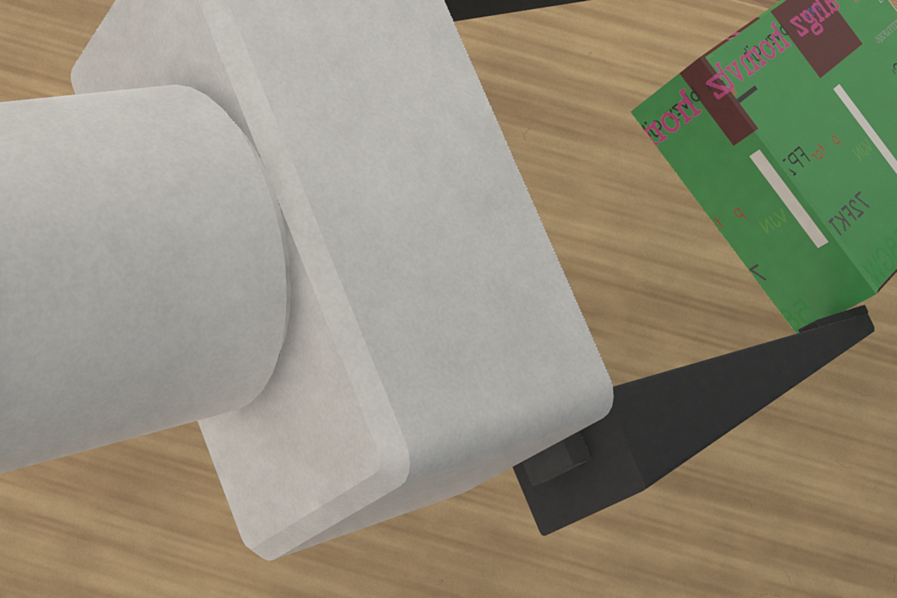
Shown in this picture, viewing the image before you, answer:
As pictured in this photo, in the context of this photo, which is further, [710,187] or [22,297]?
[710,187]

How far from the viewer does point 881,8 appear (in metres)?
0.386

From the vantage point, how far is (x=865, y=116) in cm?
36.2

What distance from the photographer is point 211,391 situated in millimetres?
237

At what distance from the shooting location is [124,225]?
0.711ft

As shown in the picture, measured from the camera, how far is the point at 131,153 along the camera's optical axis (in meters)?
0.223

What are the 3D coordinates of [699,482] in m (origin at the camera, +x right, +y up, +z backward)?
(0.085, -0.062, -0.484)

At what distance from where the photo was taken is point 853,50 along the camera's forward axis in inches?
14.59

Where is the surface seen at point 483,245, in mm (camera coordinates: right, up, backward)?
(6, 9, -254)

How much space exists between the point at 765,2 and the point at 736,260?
993mm

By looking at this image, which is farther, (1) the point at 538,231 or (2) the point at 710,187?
(2) the point at 710,187

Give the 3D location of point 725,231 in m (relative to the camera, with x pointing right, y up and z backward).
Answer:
(0.069, 0.017, -0.355)

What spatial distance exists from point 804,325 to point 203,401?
0.162 m

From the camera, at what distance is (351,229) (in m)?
0.239

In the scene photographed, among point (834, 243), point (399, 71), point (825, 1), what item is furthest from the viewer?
point (825, 1)

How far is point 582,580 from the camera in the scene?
18.86 inches

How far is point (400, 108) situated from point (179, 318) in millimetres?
60

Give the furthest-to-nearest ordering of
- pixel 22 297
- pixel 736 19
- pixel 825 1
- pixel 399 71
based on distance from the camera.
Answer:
pixel 736 19
pixel 825 1
pixel 399 71
pixel 22 297

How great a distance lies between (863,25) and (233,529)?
258 millimetres

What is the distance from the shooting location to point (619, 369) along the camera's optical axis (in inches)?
19.32

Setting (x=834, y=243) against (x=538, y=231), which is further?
(x=834, y=243)

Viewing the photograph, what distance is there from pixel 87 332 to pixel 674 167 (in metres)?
0.184
